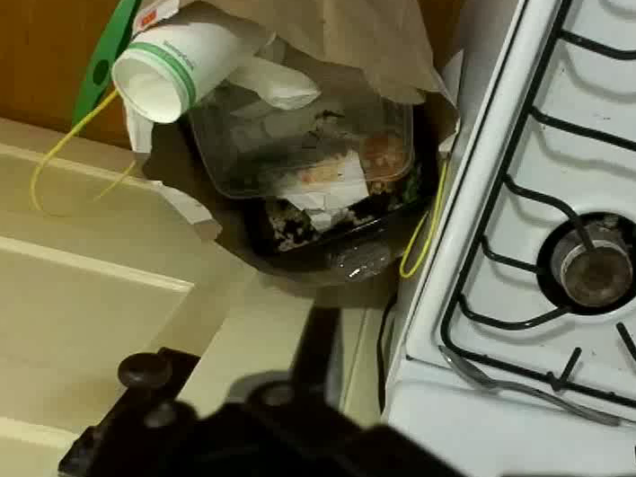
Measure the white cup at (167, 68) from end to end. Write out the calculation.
Actual size ≈ 11.6 cm
Opposite edges: (126, 103), (230, 16)
Size in pixels = √((230 - 126)² + (103 - 16)²) = 136 px
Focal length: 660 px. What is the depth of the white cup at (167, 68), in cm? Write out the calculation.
Depth = focal length × actual size / size in pixels = 660 × 11.6 / 136 = 56.3 cm
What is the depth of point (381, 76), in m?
0.669
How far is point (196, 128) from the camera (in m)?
0.689
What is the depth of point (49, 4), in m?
1.324
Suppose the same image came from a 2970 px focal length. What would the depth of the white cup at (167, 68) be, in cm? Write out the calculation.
Depth = focal length × actual size / size in pixels = 2970 × 11.6 / 136 = 253.3 cm
